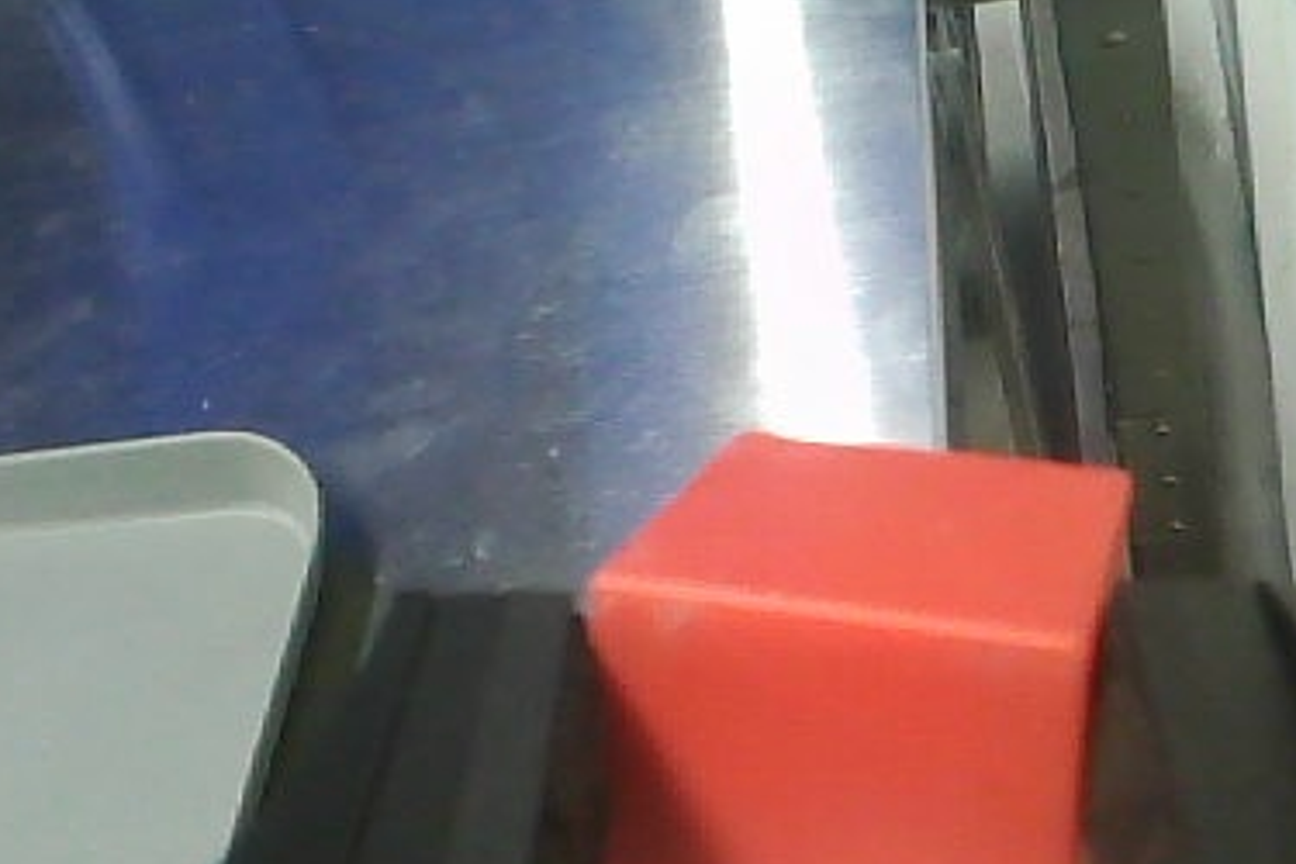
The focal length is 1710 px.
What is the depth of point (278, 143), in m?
0.45
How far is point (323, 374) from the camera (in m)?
0.39
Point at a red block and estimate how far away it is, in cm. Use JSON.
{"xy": [851, 851], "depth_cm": 11.0}
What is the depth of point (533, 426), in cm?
36.4
